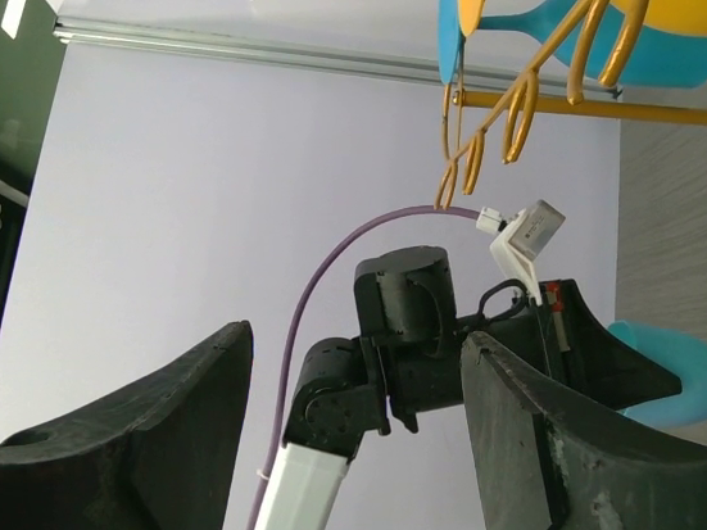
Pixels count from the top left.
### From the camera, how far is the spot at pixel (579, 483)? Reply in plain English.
The estimated depth of the spot at pixel (579, 483) from the camera is 0.067 m.

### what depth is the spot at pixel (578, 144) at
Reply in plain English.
From the viewpoint of this photo, the spot at pixel (578, 144) is 0.942 m away.

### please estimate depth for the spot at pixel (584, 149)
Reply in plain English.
Measured from the camera, the spot at pixel (584, 149) is 0.940 m away.

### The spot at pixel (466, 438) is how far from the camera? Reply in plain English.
The spot at pixel (466, 438) is at a depth of 0.844 m.

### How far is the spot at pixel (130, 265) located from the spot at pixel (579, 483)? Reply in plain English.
The vector from the spot at pixel (130, 265) to the spot at pixel (579, 483) has a length of 0.898 m.

